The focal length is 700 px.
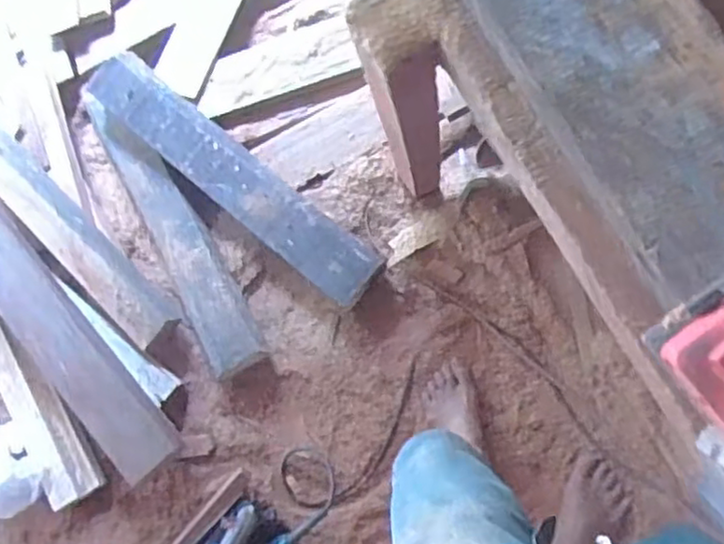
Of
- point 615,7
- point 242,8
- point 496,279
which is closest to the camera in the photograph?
point 615,7

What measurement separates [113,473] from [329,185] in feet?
2.024

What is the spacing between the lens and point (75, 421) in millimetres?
1185

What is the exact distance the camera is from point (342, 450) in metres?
1.210

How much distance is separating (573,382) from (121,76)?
0.906m

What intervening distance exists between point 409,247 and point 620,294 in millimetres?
691

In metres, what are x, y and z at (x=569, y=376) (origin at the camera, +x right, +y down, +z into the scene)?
(0.343, 0.173, 1.148)

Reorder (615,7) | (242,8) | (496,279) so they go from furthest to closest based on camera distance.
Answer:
(242,8), (496,279), (615,7)

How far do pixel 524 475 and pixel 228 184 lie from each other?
0.700 metres

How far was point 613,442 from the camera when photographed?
1.128 m

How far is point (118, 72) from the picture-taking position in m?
1.191

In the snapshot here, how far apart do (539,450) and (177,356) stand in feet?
2.126

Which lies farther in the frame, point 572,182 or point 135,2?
point 135,2

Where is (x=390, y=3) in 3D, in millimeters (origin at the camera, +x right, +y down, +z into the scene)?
(21, -204, 542)

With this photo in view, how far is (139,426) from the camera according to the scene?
1156 mm

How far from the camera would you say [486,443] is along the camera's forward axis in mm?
1198

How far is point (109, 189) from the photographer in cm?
128.8

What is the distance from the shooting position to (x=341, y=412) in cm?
121.7

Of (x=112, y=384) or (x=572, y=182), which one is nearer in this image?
(x=572, y=182)

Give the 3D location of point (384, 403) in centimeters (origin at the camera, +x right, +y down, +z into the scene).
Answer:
(3.9, 23.0, 121.7)

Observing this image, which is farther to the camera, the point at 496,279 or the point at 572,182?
the point at 496,279

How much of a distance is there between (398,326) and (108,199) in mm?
569

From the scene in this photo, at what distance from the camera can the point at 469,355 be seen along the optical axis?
1194mm
